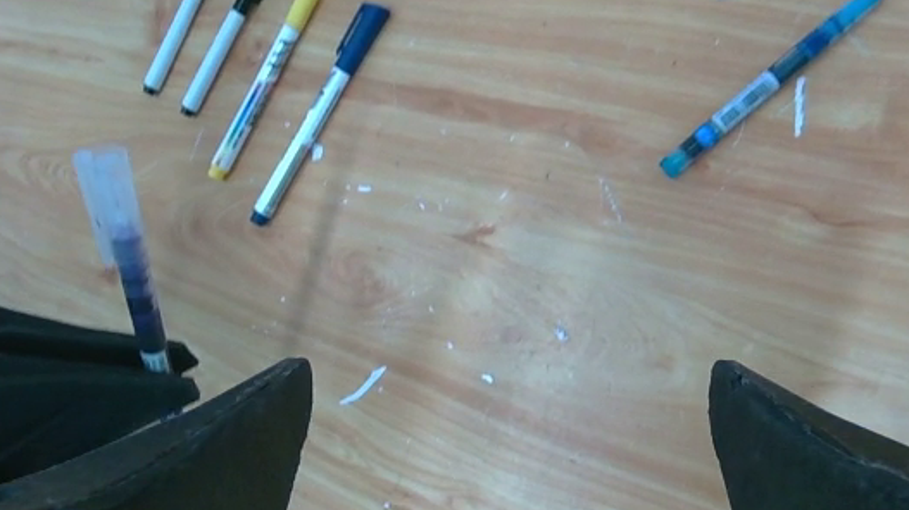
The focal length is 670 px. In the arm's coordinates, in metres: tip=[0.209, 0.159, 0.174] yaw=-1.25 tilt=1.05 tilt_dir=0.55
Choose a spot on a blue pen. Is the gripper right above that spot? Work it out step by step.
Blue pen: at (778, 76)
Where the gripper would land: (630, 377)
Gap right in the image ≈ 0.068 m
Gap up in the image ≈ 0.127 m
Image right, in the arm's axes = (cos(yaw), sin(yaw)) = (cos(-1.25), sin(-1.25)) = (0.315, -0.949)
Image up, in the arm's axes = (-sin(yaw), cos(yaw)) = (0.949, 0.315)
Move = gap right · image right + gap up · image up = 0.068 · (0.315, -0.949) + 0.127 · (0.949, 0.315) = (0.142, -0.025) m
New position = tip + move = (0.209, 0.159) + (0.142, -0.025) = (0.351, 0.134) m
Distance to move = √(0.142² + (-0.025)²) = 0.144 m
Lined up (within 0.02 m)? 0.144 ≥ 0.02, so no
